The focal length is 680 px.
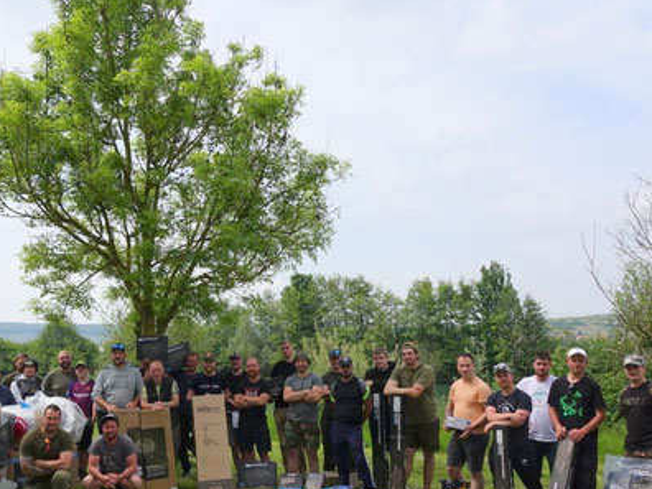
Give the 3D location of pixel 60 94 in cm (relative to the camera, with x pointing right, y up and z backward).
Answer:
(-478, 270, -1197)

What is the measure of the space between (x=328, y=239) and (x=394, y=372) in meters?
5.13

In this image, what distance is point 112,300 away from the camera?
13617mm

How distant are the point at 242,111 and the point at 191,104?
3.27 feet

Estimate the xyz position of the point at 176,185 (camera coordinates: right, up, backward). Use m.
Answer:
(-2.73, 1.09, -12.32)

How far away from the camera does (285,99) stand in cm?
1231

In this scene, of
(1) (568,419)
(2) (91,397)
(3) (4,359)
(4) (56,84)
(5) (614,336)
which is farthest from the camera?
(3) (4,359)

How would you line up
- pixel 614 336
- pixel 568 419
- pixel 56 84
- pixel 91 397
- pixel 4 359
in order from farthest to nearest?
pixel 4 359 → pixel 614 336 → pixel 56 84 → pixel 91 397 → pixel 568 419

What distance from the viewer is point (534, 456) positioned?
7799mm

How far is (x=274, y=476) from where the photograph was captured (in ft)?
29.9

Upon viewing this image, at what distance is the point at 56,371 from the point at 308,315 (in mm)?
55534

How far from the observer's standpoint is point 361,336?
63989 mm

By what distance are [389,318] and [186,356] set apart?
188ft

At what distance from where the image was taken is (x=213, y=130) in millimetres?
12593

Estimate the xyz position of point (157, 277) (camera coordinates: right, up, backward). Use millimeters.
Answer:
(-3070, -597, -12174)

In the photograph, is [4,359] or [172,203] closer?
[172,203]

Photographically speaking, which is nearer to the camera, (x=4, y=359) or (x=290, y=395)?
(x=290, y=395)

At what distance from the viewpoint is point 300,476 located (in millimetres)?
9074

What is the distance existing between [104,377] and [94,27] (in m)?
6.31

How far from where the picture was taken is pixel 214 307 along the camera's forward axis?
12872 millimetres

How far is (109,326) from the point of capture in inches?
1415

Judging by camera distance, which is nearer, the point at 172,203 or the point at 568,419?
the point at 568,419

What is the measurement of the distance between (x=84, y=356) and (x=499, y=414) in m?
59.4
